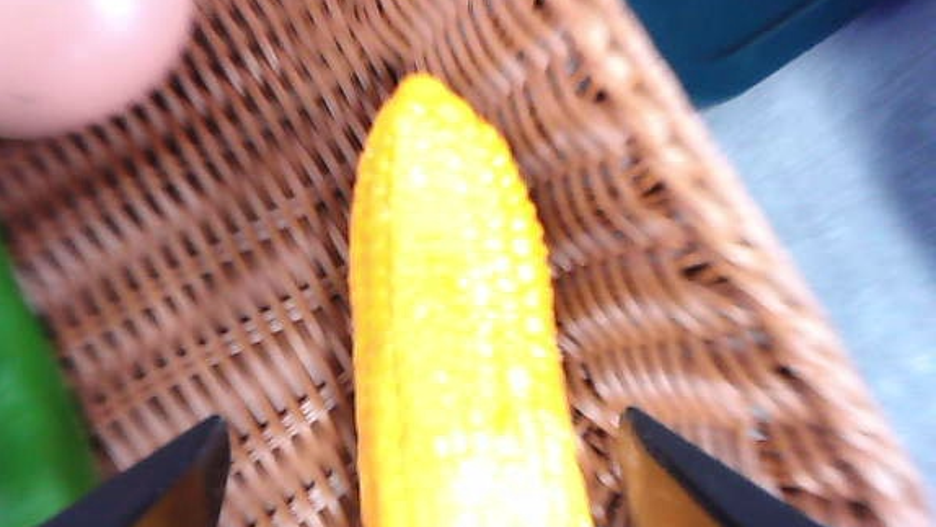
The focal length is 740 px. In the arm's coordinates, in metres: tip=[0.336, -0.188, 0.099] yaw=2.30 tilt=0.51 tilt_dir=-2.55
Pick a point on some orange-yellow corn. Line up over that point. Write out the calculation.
Orange-yellow corn: pixel (467, 402)
Going straight down, the gripper lands at: (422, 421)
Error right in the image ≈ 0.010 m
Error up in the image ≈ 0.003 m
Image right, in the arm's axes = (cos(yaw), sin(yaw)) = (cos(2.30), sin(2.30)) = (-0.666, 0.746)
Image up, in the arm's axes = (-sin(yaw), cos(yaw)) = (-0.746, -0.666)
Move = error right · image right + error up · image up = 0.010 · (-0.666, 0.746) + 0.003 · (-0.746, -0.666) = (-0.009, 0.005) m
Goal = tip + move = (0.336, -0.188) + (-0.009, 0.005) = (0.327, -0.183) m
Length of the move = √((-0.009)² + 0.005²) = 0.010 m
Lined up before moving (within 0.02 m)? 0.010 < 0.02, so yes
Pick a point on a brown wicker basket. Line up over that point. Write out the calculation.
Brown wicker basket: pixel (659, 222)
Going straight down, the gripper lands at: (422, 421)
Error right in the image ≈ 0.050 m
Error up in the image ≈ 0.039 m
Image right, in the arm's axes = (cos(yaw), sin(yaw)) = (cos(2.30), sin(2.30)) = (-0.666, 0.746)
Image up, in the arm's axes = (-sin(yaw), cos(yaw)) = (-0.746, -0.666)
Move = error right · image right + error up · image up = 0.050 · (-0.666, 0.746) + 0.039 · (-0.746, -0.666) = (-0.062, 0.011) m
Goal = tip + move = (0.336, -0.188) + (-0.062, 0.011) = (0.274, -0.177) m
Length of the move = √((-0.062)² + 0.011²) = 0.063 m
Lined up before moving (within 0.02 m)? 0.063 ≥ 0.02, so no
